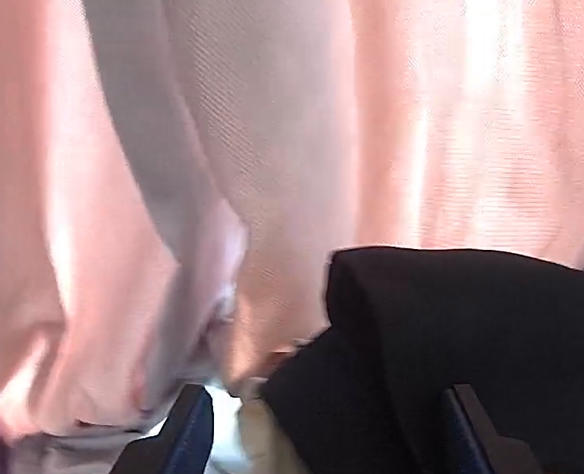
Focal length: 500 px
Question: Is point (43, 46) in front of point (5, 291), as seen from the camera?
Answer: Yes

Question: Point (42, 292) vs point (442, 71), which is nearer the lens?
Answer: Point (442, 71)

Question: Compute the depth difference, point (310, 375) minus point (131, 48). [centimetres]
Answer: -2.0 cm

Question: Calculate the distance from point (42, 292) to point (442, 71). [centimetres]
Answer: 25.6 cm

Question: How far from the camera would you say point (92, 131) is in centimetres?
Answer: 23.7 cm

